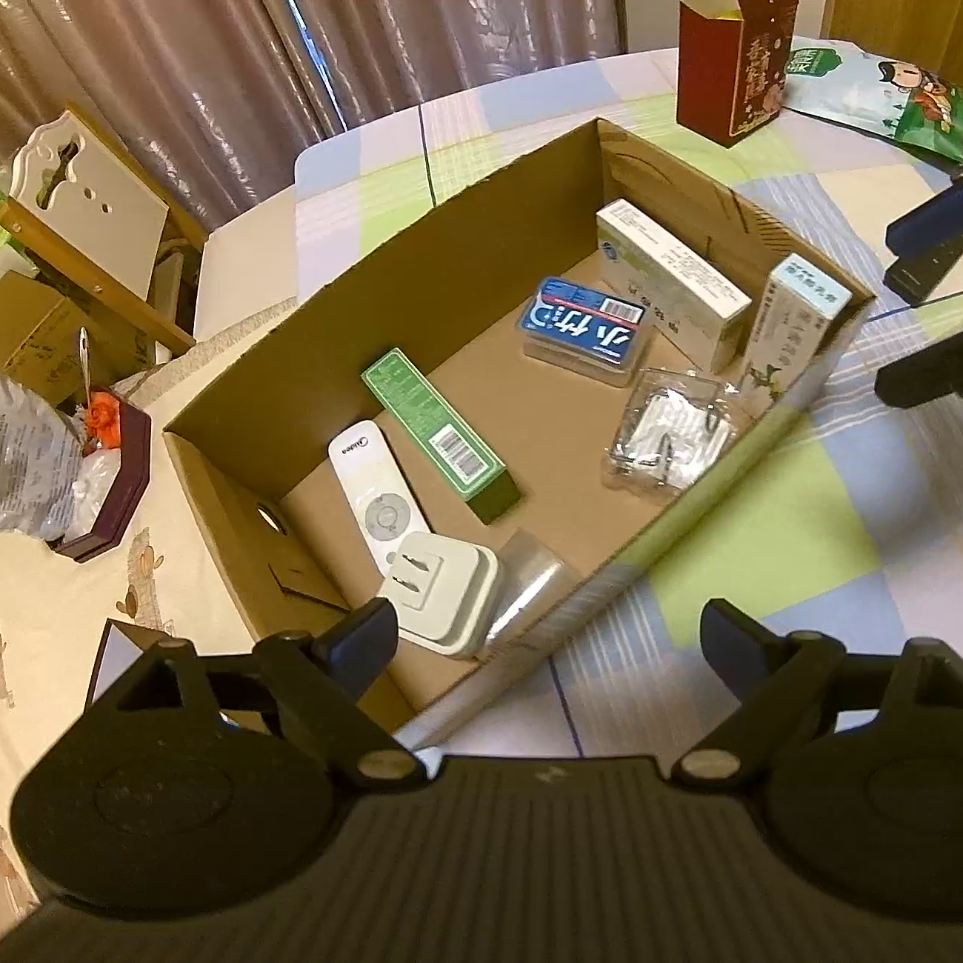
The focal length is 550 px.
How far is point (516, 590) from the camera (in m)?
0.30
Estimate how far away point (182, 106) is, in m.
0.95
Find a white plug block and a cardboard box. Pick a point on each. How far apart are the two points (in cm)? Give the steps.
White plug block: pixel (439, 583), depth ≈ 28.6 cm
Cardboard box: pixel (246, 446), depth ≈ 31.4 cm
Offset in the image plane ≈ 15.4 cm
Depth offset = 31.4 - 28.6 = 2.8 cm
Total distance = sqrt(offset in the image plane^2 + depth offset^2) = sqrt(15.4^2 + 2.8^2) = 15.7 cm
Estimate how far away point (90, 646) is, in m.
0.65
